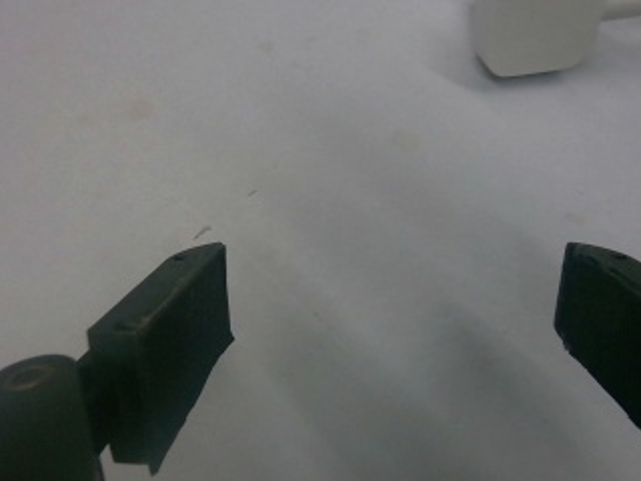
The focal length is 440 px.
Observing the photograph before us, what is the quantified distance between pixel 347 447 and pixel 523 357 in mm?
54

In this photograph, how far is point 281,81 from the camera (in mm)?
151

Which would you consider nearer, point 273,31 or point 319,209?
point 319,209

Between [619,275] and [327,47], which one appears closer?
[619,275]

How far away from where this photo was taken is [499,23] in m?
0.129

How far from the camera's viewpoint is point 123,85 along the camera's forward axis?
6.03 inches

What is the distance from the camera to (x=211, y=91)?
0.495 ft

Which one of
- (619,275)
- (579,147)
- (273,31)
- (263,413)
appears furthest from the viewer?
(273,31)

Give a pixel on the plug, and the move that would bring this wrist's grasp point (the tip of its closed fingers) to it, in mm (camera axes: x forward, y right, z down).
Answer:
(533, 35), offset (20, 50, -71)

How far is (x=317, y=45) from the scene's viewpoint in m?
0.156

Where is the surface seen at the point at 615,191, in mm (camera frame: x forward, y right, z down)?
(133, 95, -16)

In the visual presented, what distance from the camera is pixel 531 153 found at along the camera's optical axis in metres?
0.138

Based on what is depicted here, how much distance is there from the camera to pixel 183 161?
14.3 cm

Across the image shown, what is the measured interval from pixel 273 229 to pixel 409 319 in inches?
1.91

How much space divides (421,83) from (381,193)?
0.045m

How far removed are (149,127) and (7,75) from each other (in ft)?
0.180

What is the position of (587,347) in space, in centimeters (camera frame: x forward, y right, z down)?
(8.3, 5.3, 2.1)

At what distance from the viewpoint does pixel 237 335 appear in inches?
4.88
